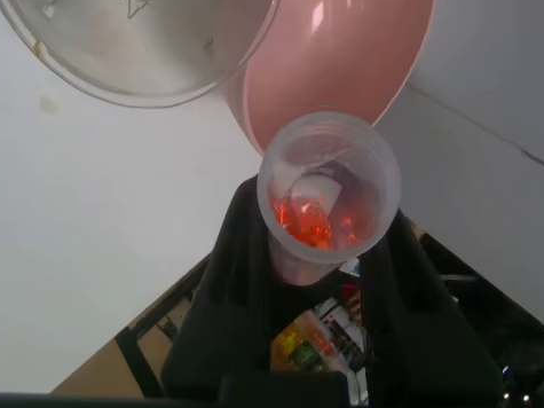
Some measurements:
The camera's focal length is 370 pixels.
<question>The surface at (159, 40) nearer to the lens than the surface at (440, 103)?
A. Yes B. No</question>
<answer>A. Yes</answer>
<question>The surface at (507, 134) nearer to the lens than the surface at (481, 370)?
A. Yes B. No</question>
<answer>B. No</answer>
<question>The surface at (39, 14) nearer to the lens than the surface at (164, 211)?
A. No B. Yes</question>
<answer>B. Yes</answer>
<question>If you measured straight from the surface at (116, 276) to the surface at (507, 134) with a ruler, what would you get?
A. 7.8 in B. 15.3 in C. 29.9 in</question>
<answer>B. 15.3 in</answer>
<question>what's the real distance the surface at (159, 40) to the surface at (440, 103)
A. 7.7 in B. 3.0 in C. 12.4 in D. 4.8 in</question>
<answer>C. 12.4 in</answer>
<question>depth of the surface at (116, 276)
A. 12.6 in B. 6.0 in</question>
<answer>A. 12.6 in</answer>
